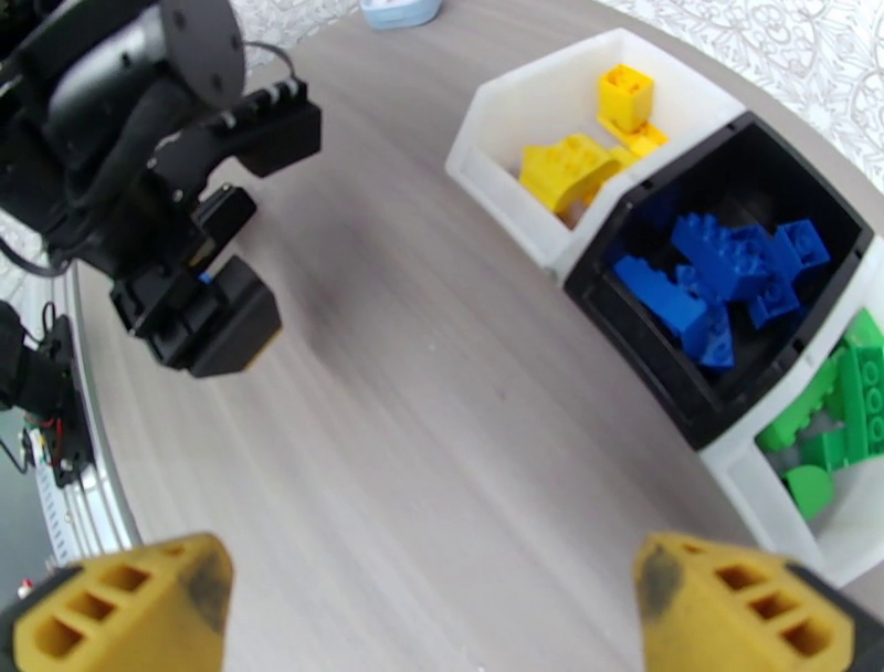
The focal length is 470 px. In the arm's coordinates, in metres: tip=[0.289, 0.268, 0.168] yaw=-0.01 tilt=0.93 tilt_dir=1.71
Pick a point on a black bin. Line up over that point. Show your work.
Black bin: pixel (630, 343)
Spot straight below the gripper: (505, 550)
Offset right in the image ≈ 0.074 m
Offset up in the image ≈ 0.099 m
Image right, in the arm's axes = (cos(yaw), sin(yaw)) = (cos(-0.01), sin(-0.01)) = (1.000, -0.010)
Image up, in the arm's axes = (-sin(yaw), cos(yaw)) = (0.010, 1.000)
Move = offset right × image right + offset up × image up = 0.074 × (1.000, -0.010) + 0.099 × (0.010, 1.000) = (0.075, 0.098) m
New position = tip + move = (0.289, 0.268) + (0.075, 0.098) = (0.364, 0.366) m
Length of the move = √(0.075² + 0.098²) = 0.123 m
Lined up already (within 0.02 m)? 0.123 ≥ 0.02, so no
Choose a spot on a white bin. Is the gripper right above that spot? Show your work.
White bin: pixel (750, 485)
Spot straight below the gripper: (505, 550)
Offset right in the image ≈ 0.130 m
Offset up in the image ≈ 0.014 m
Image right, in the arm's axes = (cos(yaw), sin(yaw)) = (cos(-0.01), sin(-0.01)) = (1.000, -0.010)
Image up, in the arm's axes = (-sin(yaw), cos(yaw)) = (0.010, 1.000)
Move = offset right × image right + offset up × image up = 0.130 × (1.000, -0.010) + 0.014 × (0.010, 1.000) = (0.130, 0.013) m
New position = tip + move = (0.289, 0.268) + (0.130, 0.013) = (0.419, 0.281) m
Length of the move = √(0.130² + 0.013²) = 0.131 m
Lined up (within 0.02 m)? 0.131 ≥ 0.02, so no
